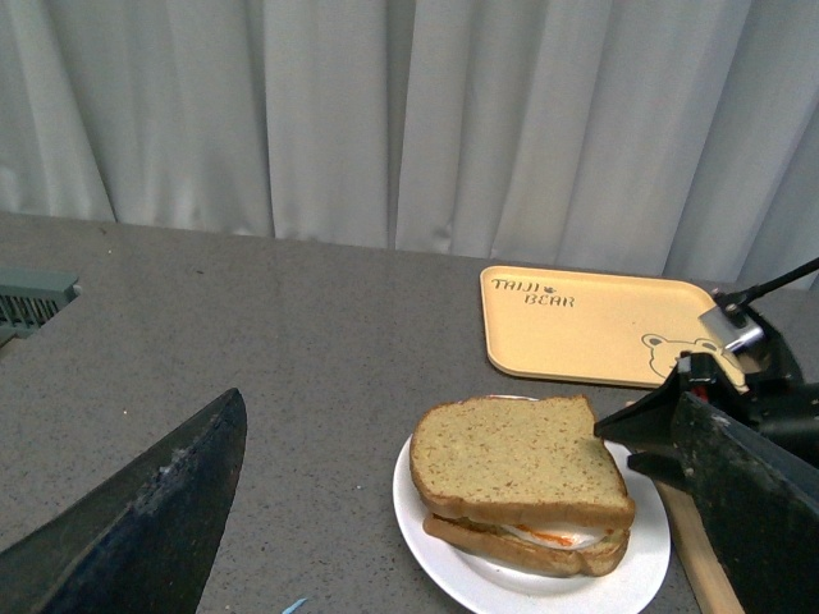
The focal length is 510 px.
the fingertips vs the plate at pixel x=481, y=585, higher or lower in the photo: higher
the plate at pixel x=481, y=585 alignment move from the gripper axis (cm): right by 3.7 and down by 24.0
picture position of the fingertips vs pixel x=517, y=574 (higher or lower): higher
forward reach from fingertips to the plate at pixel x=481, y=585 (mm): 115
